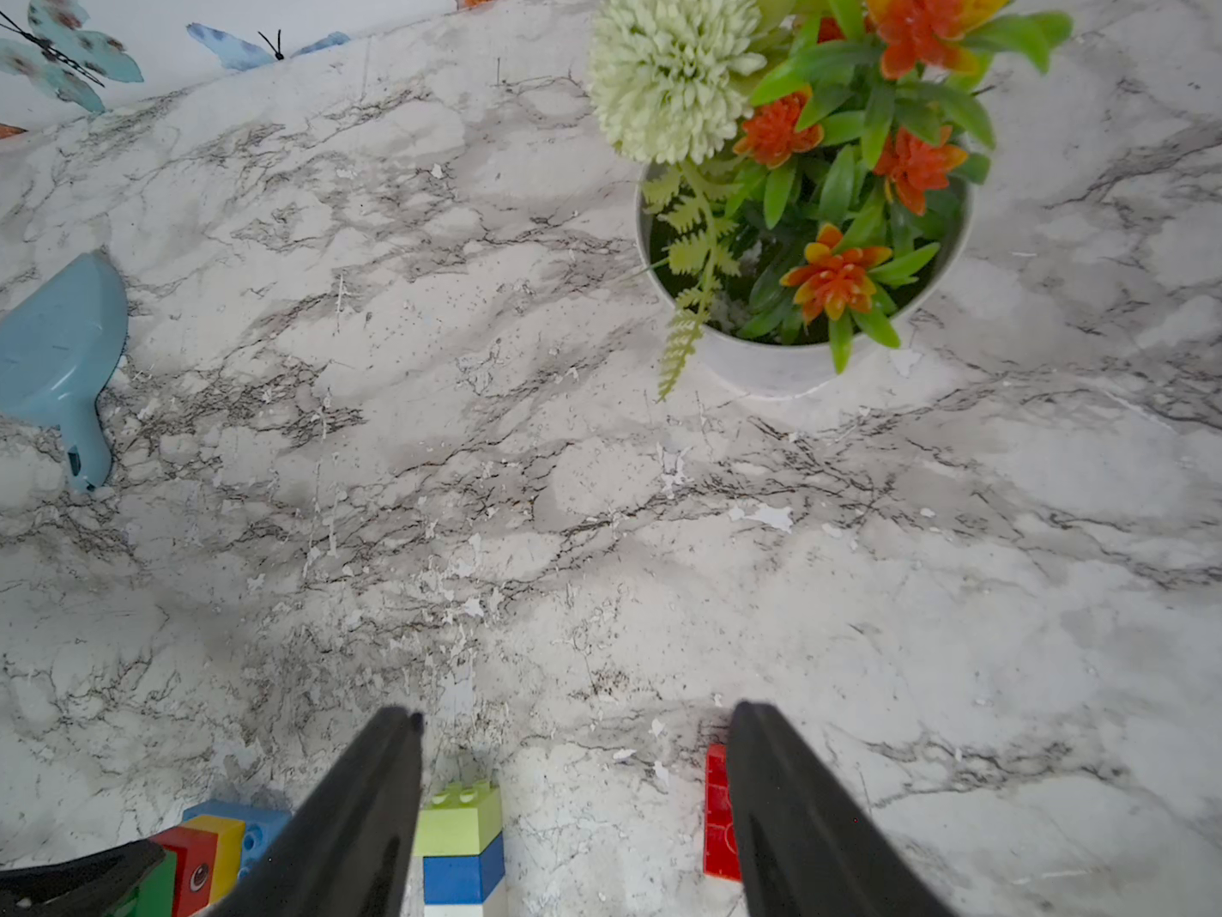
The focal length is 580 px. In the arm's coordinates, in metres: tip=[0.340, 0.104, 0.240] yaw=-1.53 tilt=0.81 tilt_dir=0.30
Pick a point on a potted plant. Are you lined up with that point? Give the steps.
Potted plant: at (800, 171)
Spot straight below the gripper: (678, 656)
Offset right in the image ≈ 0.065 m
Offset up in the image ≈ 0.163 m
Image right, in the arm's axes = (cos(yaw), sin(yaw)) = (cos(-1.53), sin(-1.53)) = (0.041, -0.999)
Image up, in the arm's axes = (-sin(yaw), cos(yaw)) = (0.999, 0.041)
Move = offset right × image right + offset up × image up = 0.065 × (0.041, -0.999) + 0.163 × (0.999, 0.041) = (0.166, -0.058) m
Target = tip + move = (0.340, 0.104) + (0.166, -0.058) = (0.506, 0.046) m
Distance to move = √(0.166² + (-0.058)²) = 0.176 m
Lined up (within 0.02 m)? 0.176 ≥ 0.02, so no
